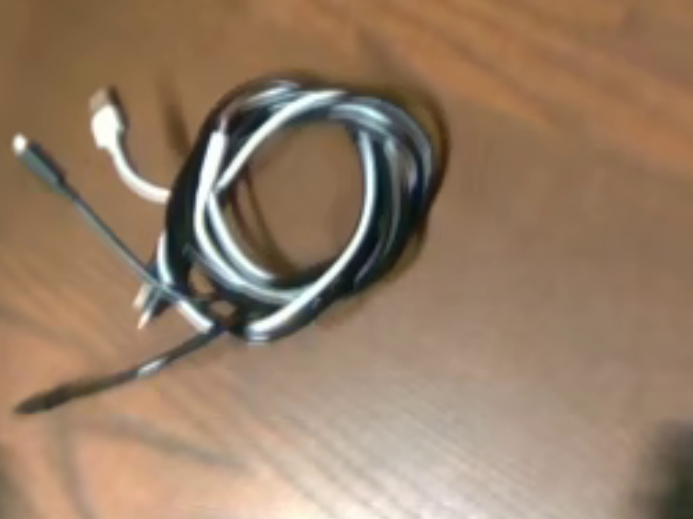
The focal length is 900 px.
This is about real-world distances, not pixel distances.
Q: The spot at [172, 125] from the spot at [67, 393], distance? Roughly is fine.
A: 14 centimeters
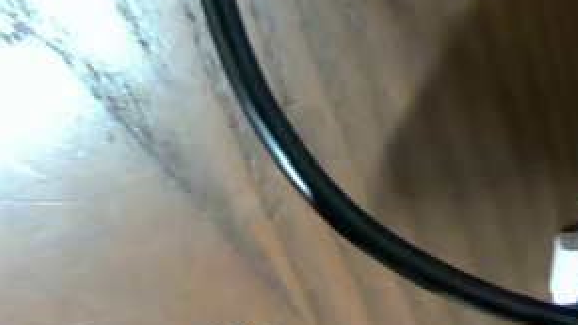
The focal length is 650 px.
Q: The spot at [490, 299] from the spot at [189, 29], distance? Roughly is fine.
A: 7 centimeters
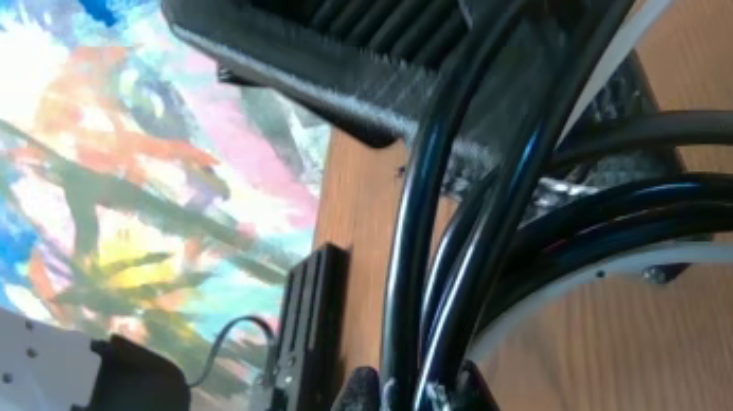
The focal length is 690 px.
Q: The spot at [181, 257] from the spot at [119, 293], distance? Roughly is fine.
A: 20 centimeters
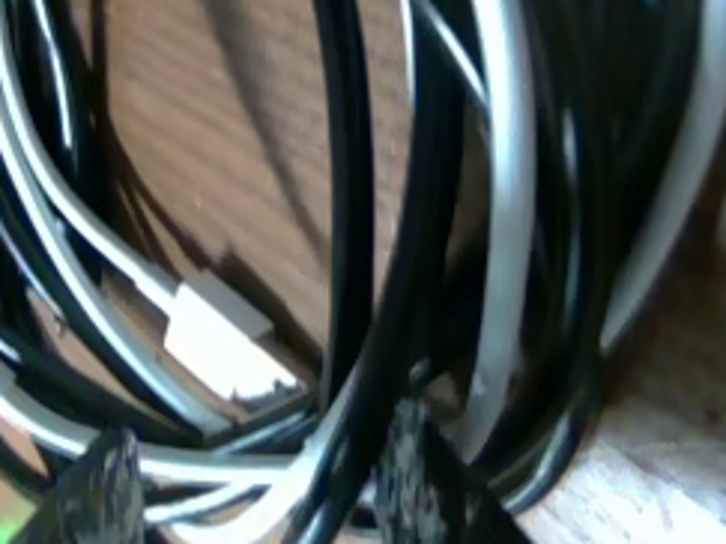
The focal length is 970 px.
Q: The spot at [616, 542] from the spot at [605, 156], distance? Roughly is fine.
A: 4 centimeters
